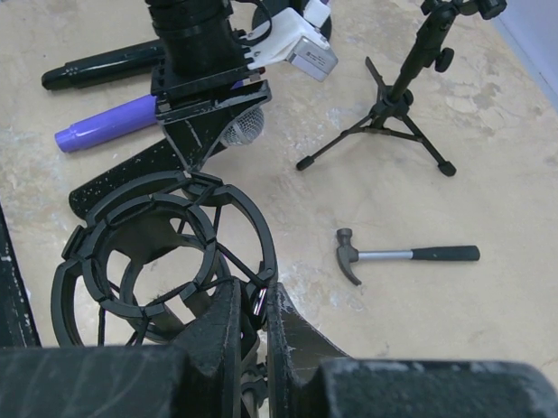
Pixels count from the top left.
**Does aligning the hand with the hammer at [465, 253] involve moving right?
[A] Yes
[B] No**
[A]

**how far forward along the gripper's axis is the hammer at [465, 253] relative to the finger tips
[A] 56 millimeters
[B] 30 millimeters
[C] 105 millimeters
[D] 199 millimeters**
[D]

